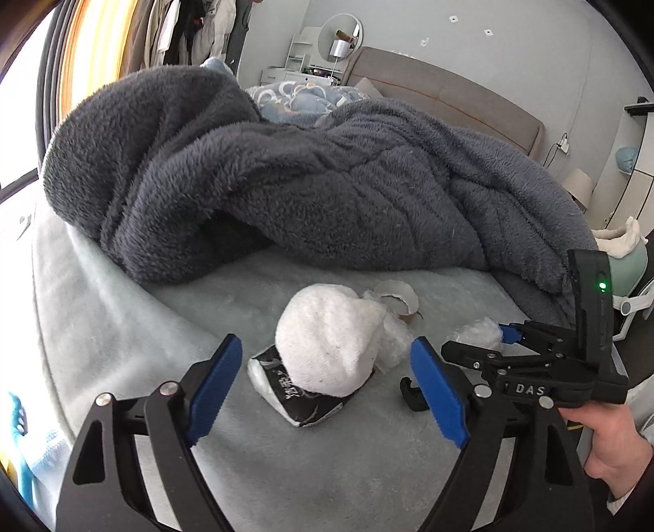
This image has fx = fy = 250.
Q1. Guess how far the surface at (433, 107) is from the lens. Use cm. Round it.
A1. 135

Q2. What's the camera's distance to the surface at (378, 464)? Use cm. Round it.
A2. 12

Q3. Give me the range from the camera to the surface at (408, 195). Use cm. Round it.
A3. 28

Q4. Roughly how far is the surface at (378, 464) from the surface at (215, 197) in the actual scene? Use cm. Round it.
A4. 19

